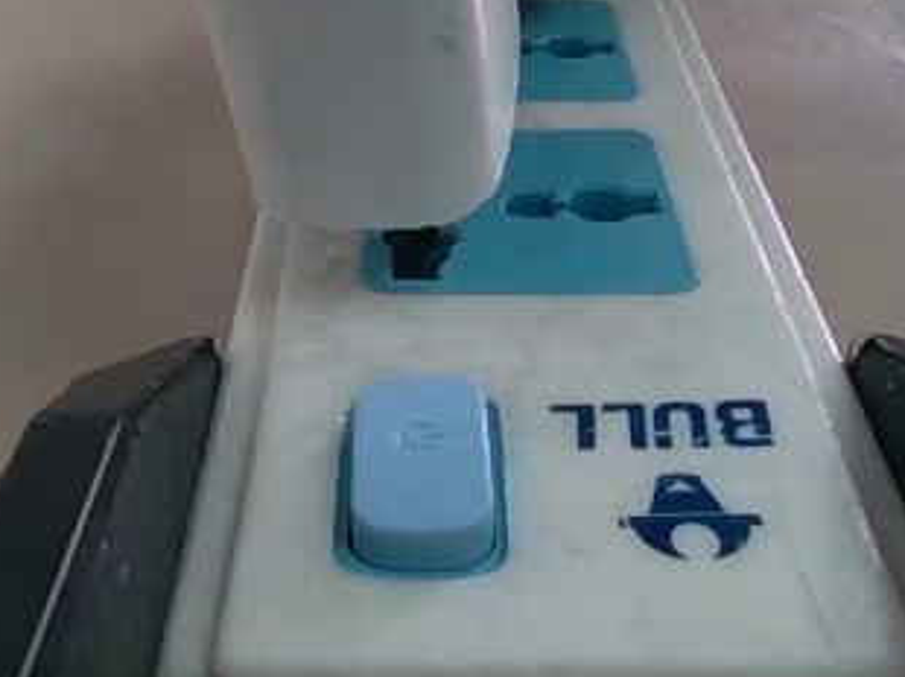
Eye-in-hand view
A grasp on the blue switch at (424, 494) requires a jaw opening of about 12 millimeters.
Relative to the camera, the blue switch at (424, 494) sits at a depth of 86 millimeters.
